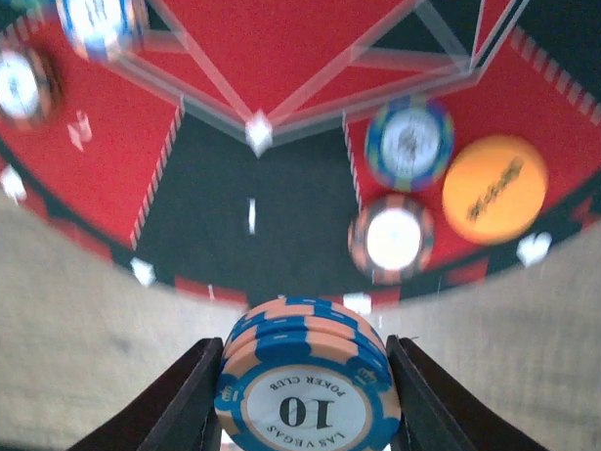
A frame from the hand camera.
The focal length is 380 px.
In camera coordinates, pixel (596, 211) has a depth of 7.5 in.
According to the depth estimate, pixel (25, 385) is 10.1 in from the camera.
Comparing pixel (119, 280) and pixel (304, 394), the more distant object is pixel (119, 280).
